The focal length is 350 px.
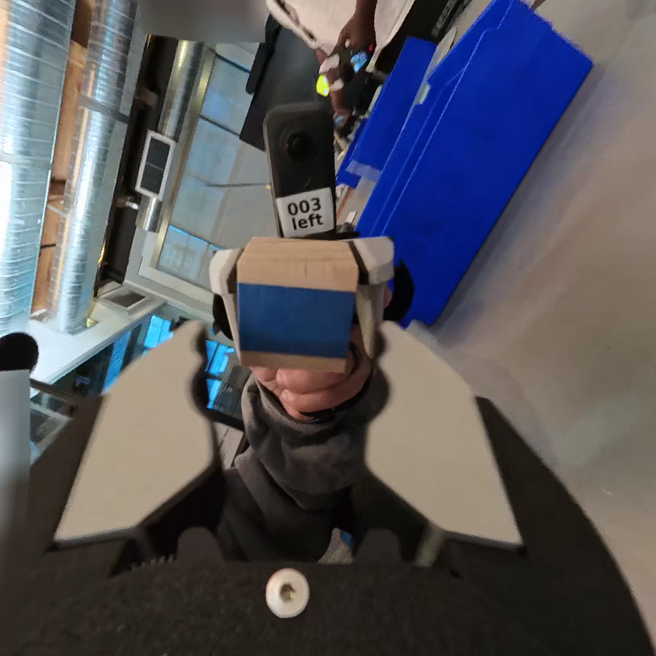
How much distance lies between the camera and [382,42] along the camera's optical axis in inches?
45.02

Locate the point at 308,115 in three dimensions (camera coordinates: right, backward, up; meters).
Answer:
(-0.015, -0.227, 0.131)

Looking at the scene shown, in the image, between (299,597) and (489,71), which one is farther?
(489,71)

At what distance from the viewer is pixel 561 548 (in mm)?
61

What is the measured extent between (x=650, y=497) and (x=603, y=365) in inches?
2.80

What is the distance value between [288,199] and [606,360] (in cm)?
21.2

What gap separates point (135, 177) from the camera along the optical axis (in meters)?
4.25

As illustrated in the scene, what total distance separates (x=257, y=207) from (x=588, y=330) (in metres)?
5.21

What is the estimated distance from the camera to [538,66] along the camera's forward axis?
0.34m

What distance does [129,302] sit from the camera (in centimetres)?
462.4

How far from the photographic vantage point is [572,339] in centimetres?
23.3

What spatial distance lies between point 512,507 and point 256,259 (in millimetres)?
95

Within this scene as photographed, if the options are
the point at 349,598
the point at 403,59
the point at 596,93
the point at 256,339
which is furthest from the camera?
the point at 403,59

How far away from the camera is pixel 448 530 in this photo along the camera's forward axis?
2.43 inches

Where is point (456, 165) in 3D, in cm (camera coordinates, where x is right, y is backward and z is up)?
(11.4, -35.4, 15.0)

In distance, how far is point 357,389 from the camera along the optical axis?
0.813ft

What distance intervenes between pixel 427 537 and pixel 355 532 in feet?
1.79

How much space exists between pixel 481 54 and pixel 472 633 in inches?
15.93

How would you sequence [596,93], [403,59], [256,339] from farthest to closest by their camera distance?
1. [403,59]
2. [596,93]
3. [256,339]

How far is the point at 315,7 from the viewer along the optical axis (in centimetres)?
111.1

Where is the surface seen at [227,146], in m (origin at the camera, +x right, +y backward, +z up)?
(-1.414, -4.779, 2.432)

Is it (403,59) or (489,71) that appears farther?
(403,59)

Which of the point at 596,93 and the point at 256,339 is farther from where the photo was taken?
the point at 596,93
